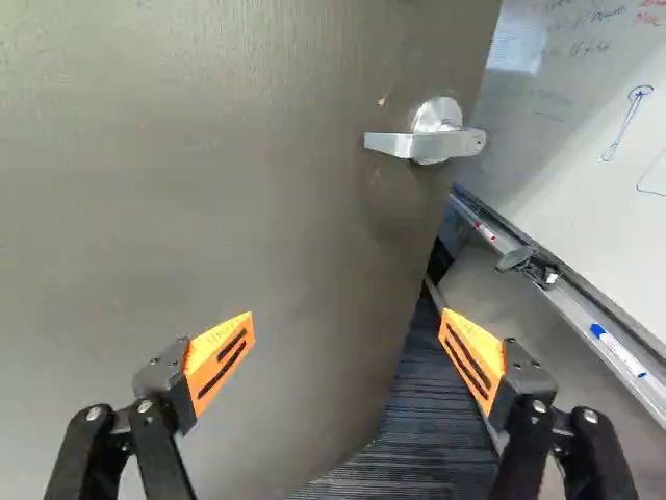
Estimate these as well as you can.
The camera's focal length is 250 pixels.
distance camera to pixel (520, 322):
91.9 centimetres.
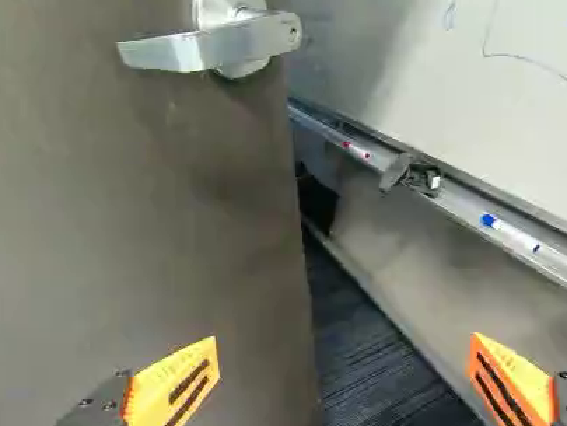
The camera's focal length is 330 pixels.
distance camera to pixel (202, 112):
35.1 centimetres.
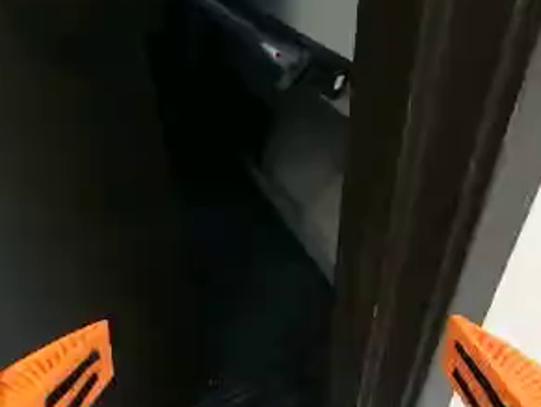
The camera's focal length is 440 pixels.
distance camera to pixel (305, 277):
142.6 centimetres.
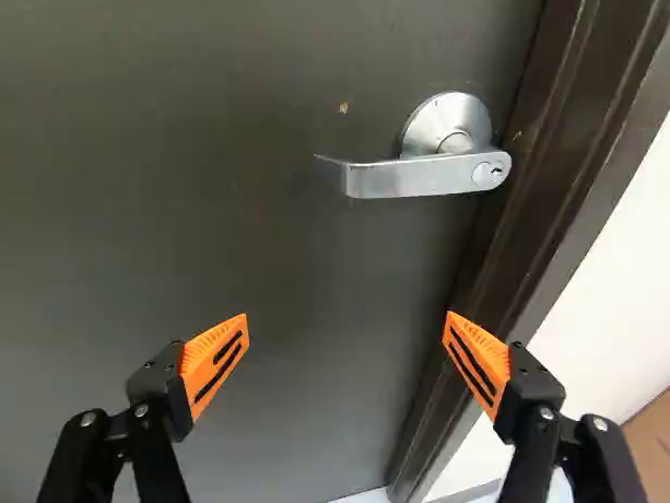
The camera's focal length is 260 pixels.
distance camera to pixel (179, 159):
19.9 centimetres.
